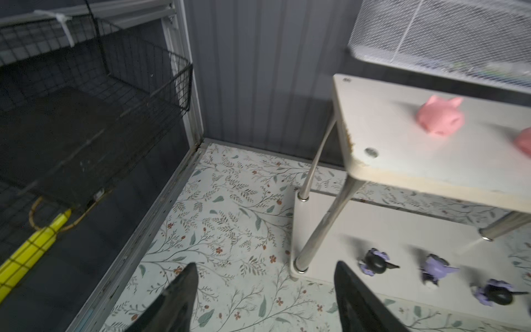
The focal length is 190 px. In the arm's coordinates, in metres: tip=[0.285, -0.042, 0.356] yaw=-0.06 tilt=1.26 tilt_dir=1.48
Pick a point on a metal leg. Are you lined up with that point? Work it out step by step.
Metal leg: at (353, 184)
Where the gripper would land if lowered straight down: below the image
Error right in the image ~ 0.092 m
Error up in the image ~ 0.087 m
Image right, in the arm's axes = (cos(yaw), sin(yaw)) = (cos(-0.06), sin(-0.06)) = (0.998, -0.060)
Image up, in the arm's axes = (-sin(yaw), cos(yaw)) = (0.060, 0.998)
Move = error right * image right + error up * image up = 0.092 * (0.998, -0.060) + 0.087 * (0.060, 0.998) = (0.097, 0.081) m
Goal = tip + move = (0.285, -0.042) + (0.097, 0.081) = (0.382, 0.039) m
Length of the move = sqrt(0.097**2 + 0.081**2) = 0.126 m
Lined up (within 0.02 m)? 0.126 >= 0.02, so no
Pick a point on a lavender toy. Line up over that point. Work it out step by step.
Lavender toy: at (373, 264)
Where the gripper would land if lowered straight down: below the image
Error right in the image ~ 0.224 m
Error up in the image ~ 0.092 m
Image right, in the arm's axes = (cos(yaw), sin(yaw)) = (cos(-0.06), sin(-0.06)) = (0.998, -0.060)
Image up, in the arm's axes = (-sin(yaw), cos(yaw)) = (0.060, 0.998)
Move = error right * image right + error up * image up = 0.224 * (0.998, -0.060) + 0.092 * (0.060, 0.998) = (0.229, 0.078) m
Goal = tip + move = (0.285, -0.042) + (0.229, 0.078) = (0.514, 0.036) m
Length of the move = sqrt(0.229**2 + 0.078**2) = 0.242 m
Lined up already (within 0.02 m)? 0.242 >= 0.02, so no
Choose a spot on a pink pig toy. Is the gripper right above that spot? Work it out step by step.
Pink pig toy: at (439, 116)
Where the gripper would land if lowered straight down: below the image
Error right in the image ~ 0.184 m
Error up in the image ~ 0.138 m
Image right, in the arm's axes = (cos(yaw), sin(yaw)) = (cos(-0.06), sin(-0.06)) = (0.998, -0.060)
Image up, in the arm's axes = (-sin(yaw), cos(yaw)) = (0.060, 0.998)
Move = error right * image right + error up * image up = 0.184 * (0.998, -0.060) + 0.138 * (0.060, 0.998) = (0.192, 0.127) m
Goal = tip + move = (0.285, -0.042) + (0.192, 0.127) = (0.477, 0.085) m
Length of the move = sqrt(0.192**2 + 0.127**2) = 0.230 m
Lined up (within 0.02 m)? 0.230 >= 0.02, so no
